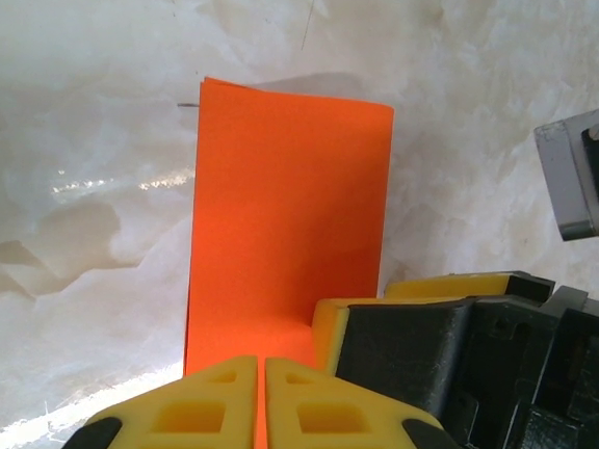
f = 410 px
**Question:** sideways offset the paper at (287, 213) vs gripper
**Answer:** Probably 0.011 metres right.

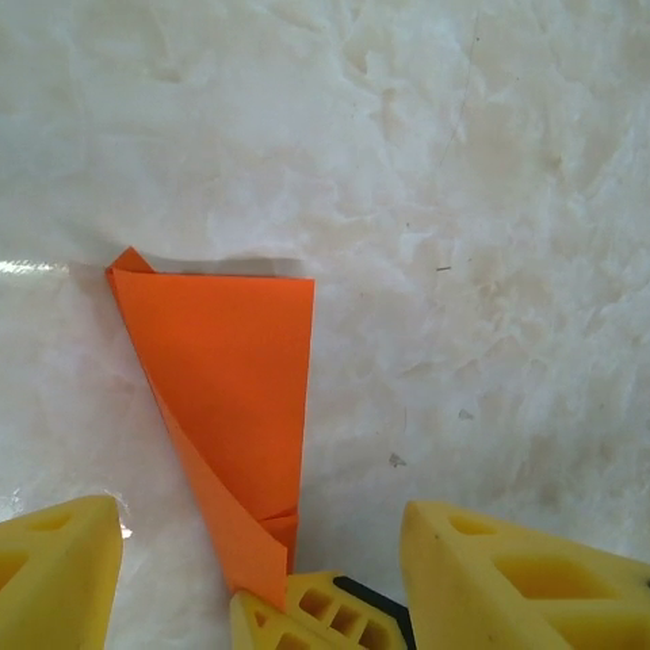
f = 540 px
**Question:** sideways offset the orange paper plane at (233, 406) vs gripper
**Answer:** Probably 0.011 metres left.

